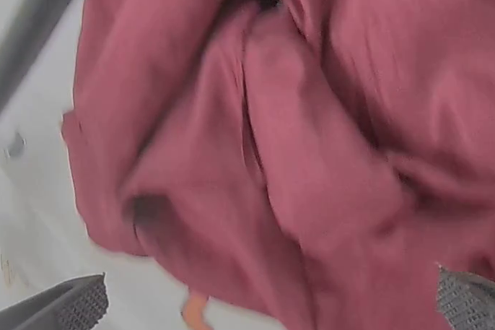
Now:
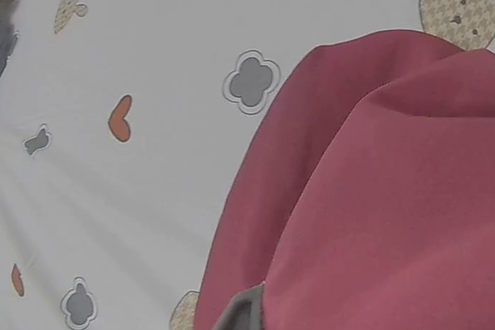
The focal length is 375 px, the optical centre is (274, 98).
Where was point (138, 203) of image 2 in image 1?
[49, 57]
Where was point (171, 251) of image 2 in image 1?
[65, 80]
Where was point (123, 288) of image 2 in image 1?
[40, 118]
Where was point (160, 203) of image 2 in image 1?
[60, 51]
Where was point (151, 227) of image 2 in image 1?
[55, 69]
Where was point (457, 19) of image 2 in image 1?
out of view
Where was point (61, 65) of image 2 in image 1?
out of view
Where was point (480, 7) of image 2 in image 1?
out of view
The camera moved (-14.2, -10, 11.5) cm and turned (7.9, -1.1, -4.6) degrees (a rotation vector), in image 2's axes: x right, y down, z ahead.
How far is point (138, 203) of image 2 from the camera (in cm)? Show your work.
Same point in image 1: (49, 57)
Lens distortion: too large to triangulate
Depth by eye ≈ 29.4 cm
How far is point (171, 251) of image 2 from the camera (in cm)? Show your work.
Same point in image 1: (65, 80)
Lens distortion: too large to triangulate
Depth by eye ≈ 26.5 cm
